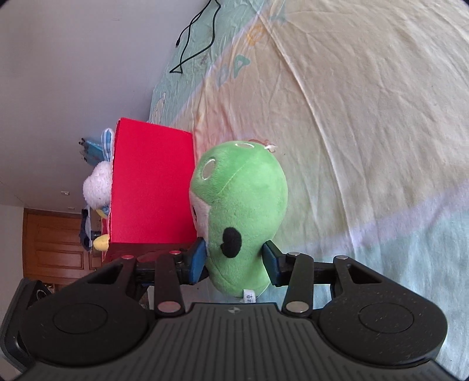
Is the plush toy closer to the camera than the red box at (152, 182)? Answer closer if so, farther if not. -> closer
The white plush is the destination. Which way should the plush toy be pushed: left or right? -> left
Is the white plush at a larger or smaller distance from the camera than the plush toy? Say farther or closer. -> farther
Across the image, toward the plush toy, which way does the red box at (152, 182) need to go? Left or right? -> right
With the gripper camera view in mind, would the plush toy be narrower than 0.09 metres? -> yes
